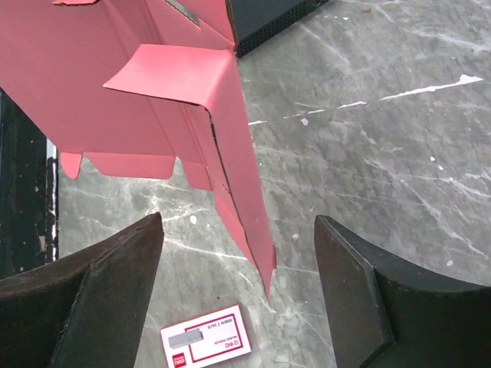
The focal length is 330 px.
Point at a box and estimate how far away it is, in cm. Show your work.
Location: (205, 340)
Opposite edges: (165, 353), (244, 328)
Apparent size = √((244 − 165)² + (353 − 328)²) = 83 px
Real size ≈ 6.8 cm
Depth = focal length × real size ÷ apparent size = 330 × 6.8 ÷ 83 = 27.0 cm
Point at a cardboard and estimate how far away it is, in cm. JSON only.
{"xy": [97, 44], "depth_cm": 14.8}
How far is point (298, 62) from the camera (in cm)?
34.5
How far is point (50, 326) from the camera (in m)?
0.067
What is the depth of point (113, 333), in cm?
9.8
